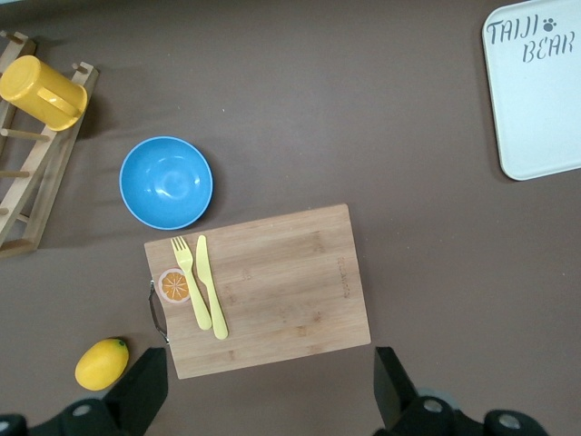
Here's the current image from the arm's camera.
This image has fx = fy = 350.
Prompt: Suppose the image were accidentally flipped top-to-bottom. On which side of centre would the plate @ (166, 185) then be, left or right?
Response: left

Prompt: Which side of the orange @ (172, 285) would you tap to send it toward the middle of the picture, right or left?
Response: left

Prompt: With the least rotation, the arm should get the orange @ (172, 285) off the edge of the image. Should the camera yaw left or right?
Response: right

